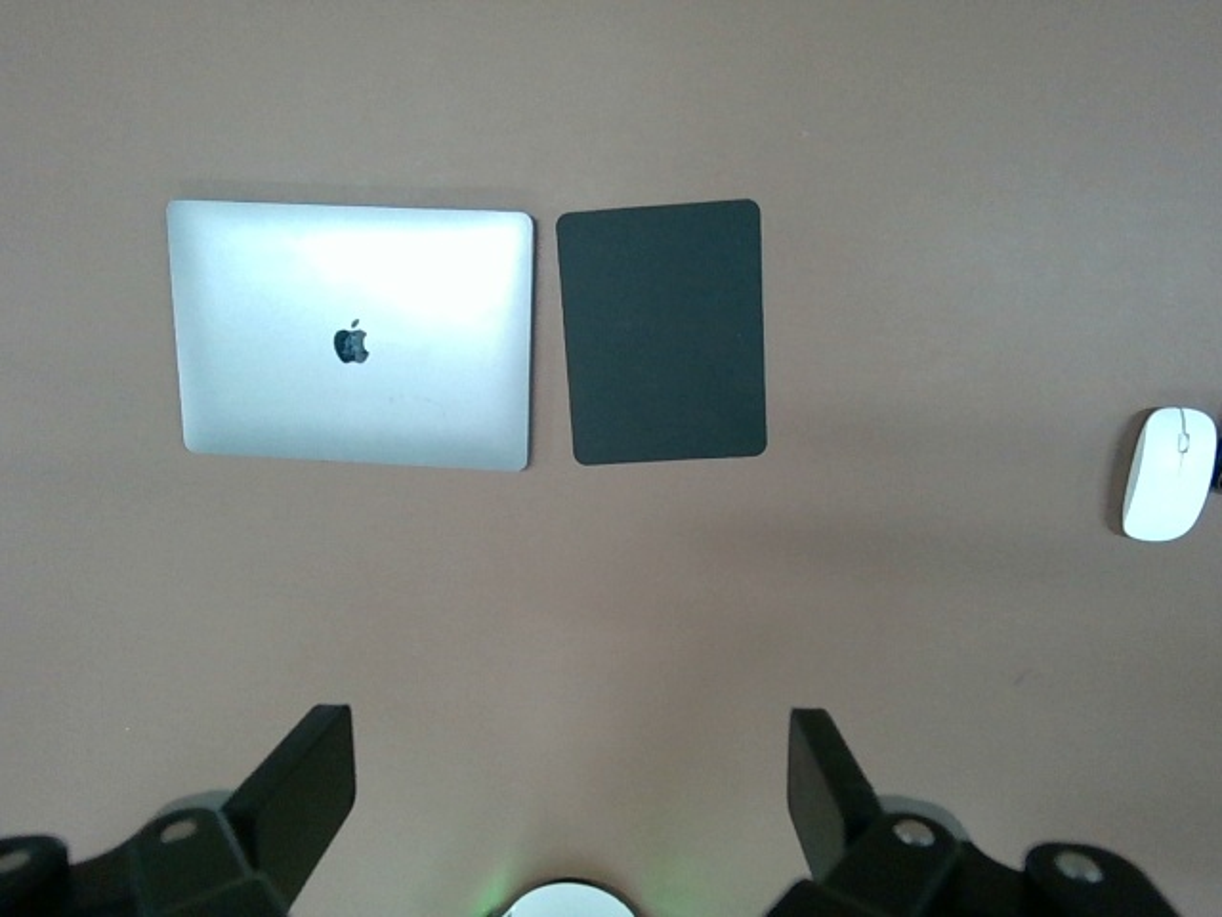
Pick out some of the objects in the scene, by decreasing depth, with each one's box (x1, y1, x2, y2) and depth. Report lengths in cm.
1. silver laptop: [168, 201, 533, 470]; 62.1 cm
2. black mouse pad: [558, 201, 766, 464]; 60.8 cm
3. white computer mouse: [1123, 407, 1218, 543]; 59.4 cm

